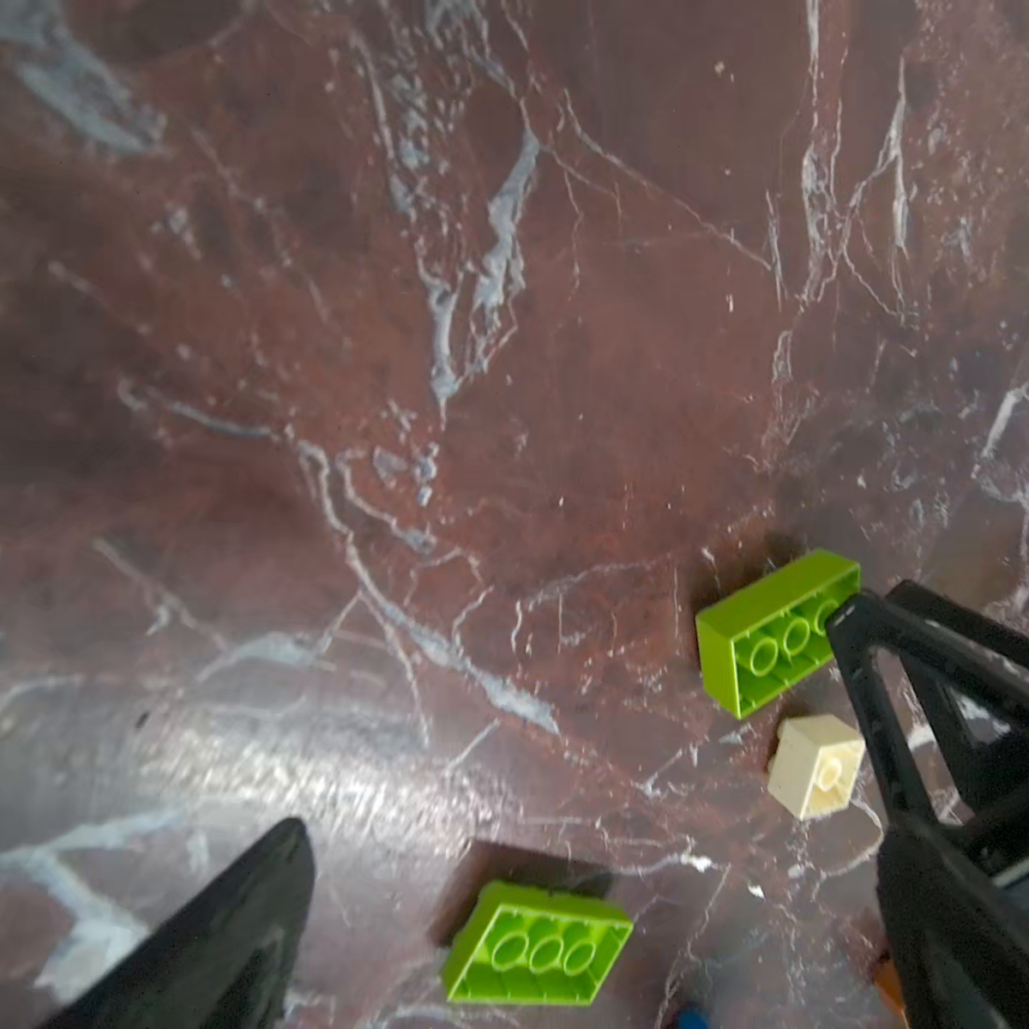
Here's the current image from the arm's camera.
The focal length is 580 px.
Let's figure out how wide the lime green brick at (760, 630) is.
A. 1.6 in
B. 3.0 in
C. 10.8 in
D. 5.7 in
A
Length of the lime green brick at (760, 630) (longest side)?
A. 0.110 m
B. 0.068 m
B
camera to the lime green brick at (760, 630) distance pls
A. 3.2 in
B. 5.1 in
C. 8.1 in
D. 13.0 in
C
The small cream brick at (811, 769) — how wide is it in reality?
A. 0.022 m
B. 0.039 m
B
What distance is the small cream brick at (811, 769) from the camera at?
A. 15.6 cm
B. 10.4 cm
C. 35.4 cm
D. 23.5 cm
D
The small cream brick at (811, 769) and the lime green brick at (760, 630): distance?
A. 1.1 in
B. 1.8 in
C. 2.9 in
C
